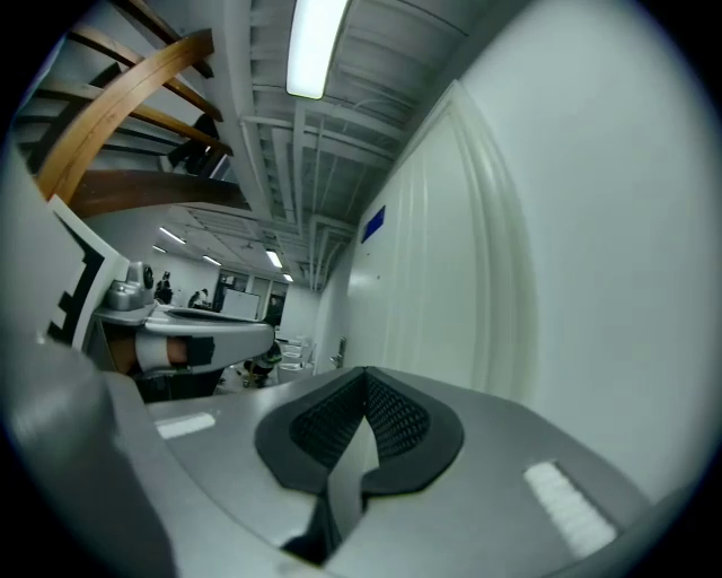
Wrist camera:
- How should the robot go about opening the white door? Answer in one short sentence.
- Grip the handle firmly, turn it, and then move the door gently along its swing.
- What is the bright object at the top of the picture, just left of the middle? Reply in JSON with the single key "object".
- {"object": "ceiling light"}
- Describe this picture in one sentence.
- A fisheye view from a grey gripper shows a white door beside a wall on the right, with a large workspace under an exposed ceiling and curved wooden beams on the left.
- Give me the range from the camera to the spot at pixel <501, 247>.
- 8.9 inches.
- the depth at the point seen at <341, 355>?
- 35.6 inches.
